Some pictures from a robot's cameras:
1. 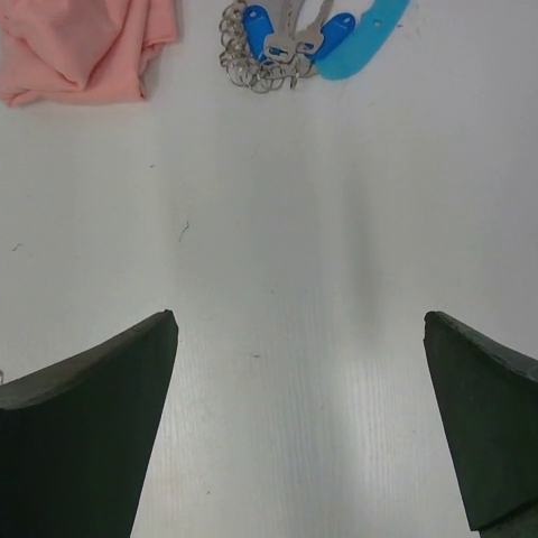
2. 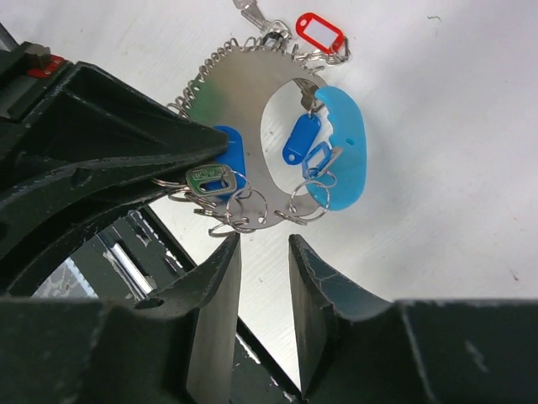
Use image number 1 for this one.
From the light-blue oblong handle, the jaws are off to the left as seen in the photo.
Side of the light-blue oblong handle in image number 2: right.
